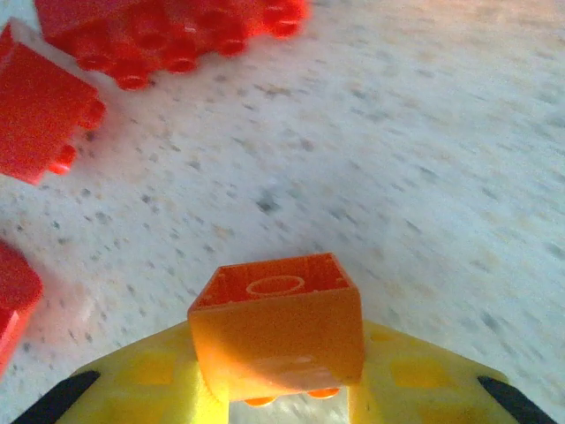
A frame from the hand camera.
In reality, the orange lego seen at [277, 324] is 3.0 centimetres wide.
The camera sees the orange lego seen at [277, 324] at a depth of 6.1 centimetres.
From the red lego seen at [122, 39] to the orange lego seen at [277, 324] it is 7.6 centimetres.
